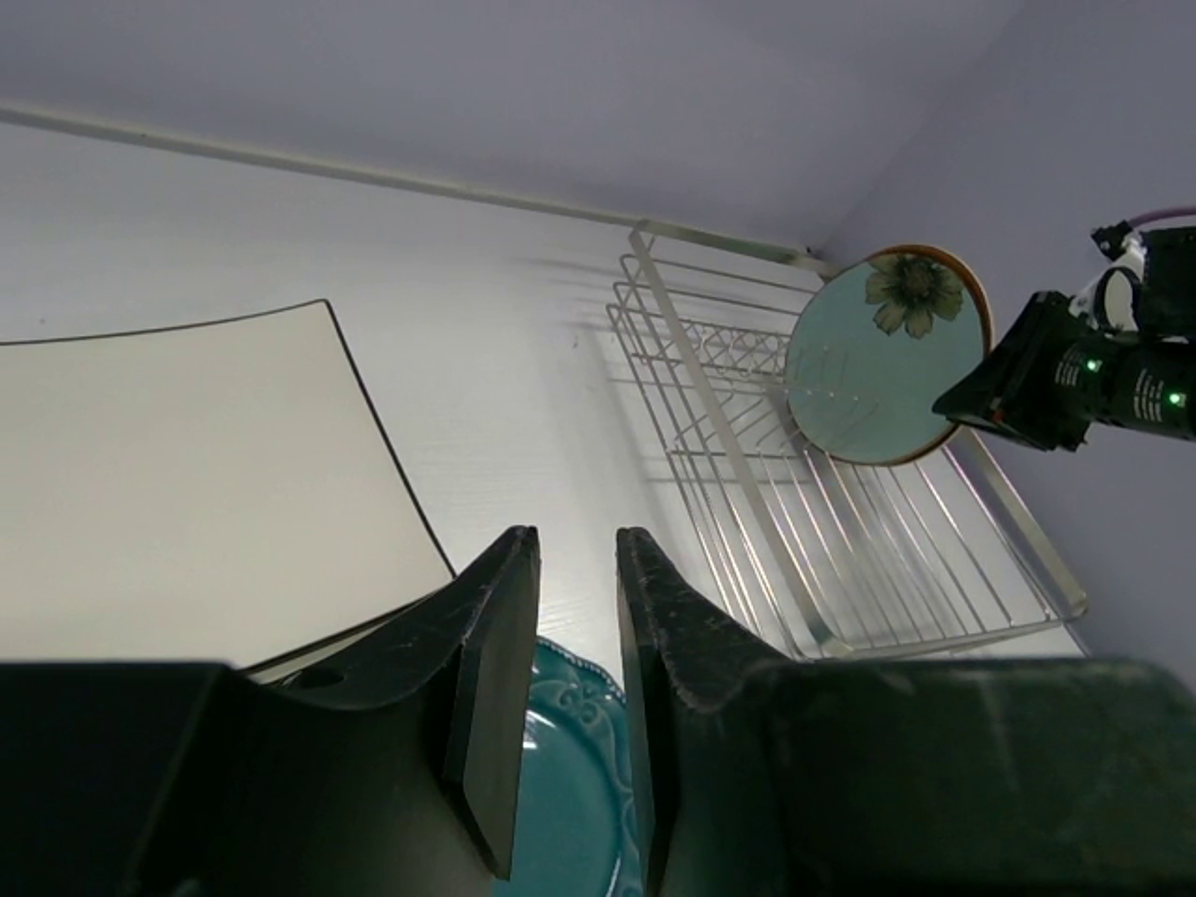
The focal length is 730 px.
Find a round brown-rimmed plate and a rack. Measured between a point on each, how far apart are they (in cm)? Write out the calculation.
Round brown-rimmed plate: at (894, 331), depth ≈ 66.0 cm
Rack: at (836, 559), depth ≈ 64.3 cm
Offset across the image ≈ 21.2 cm
Depth offset = 66.0 - 64.3 = 1.7 cm
Straight-line distance = √(offset across the image² + depth offset²) = √(21.2² + 1.7²) = 21.3 cm
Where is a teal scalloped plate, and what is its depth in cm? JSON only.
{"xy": [574, 826], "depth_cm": 39.3}
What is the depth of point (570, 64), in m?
0.679
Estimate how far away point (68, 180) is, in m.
0.505
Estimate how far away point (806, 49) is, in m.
0.758
